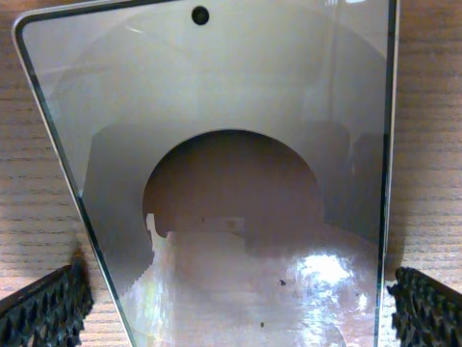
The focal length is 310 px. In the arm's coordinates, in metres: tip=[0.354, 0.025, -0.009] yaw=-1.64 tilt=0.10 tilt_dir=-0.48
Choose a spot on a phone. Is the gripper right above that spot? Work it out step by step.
Phone: at (217, 101)
Where the gripper would land: (244, 281)
Error right in the image ≈ -0.007 m
Error up in the image ≈ 0.055 m
Image right, in the arm's axes = (cos(yaw), sin(yaw)) = (cos(-1.64), sin(-1.64)) = (-0.069, -0.998)
Image up, in the arm's axes = (-sin(yaw), cos(yaw)) = (0.998, -0.069)
Move = error right · image right + error up · image up = -0.007 · (-0.069, -0.998) + 0.055 · (0.998, -0.069) = (0.055, 0.003) m
New position = tip + move = (0.354, 0.025) + (0.055, 0.003) = (0.409, 0.028) m
Distance to move = √(0.055² + 0.003²) = 0.055 m
Lined up (within 0.02 m)? 0.055 ≥ 0.02, so no
